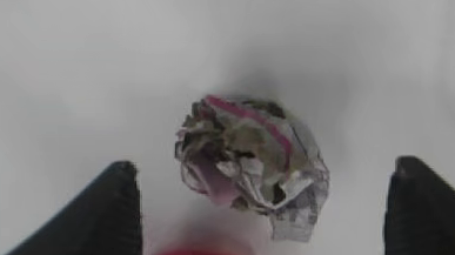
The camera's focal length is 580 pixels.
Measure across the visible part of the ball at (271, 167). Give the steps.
Real size ≈ 4.9 cm
Endpoints: (186, 117), (325, 200)
Size in the image = √((325 - 186)² + (200 - 117)²) = 162 px
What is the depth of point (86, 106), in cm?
17.7
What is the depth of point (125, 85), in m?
0.177
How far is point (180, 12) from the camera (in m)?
0.175
